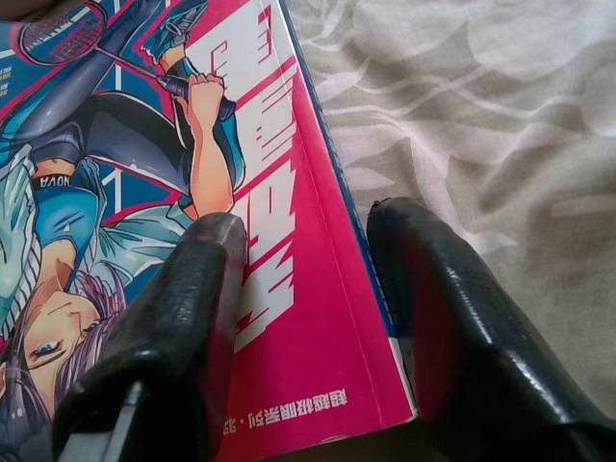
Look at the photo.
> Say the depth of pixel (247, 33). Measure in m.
Close to 0.139 m.
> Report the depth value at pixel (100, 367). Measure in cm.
Estimated at 6.0 cm.
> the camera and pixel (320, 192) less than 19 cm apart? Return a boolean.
true
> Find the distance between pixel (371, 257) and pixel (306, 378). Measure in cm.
approx 3.3 cm
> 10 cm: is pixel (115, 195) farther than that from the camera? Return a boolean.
true
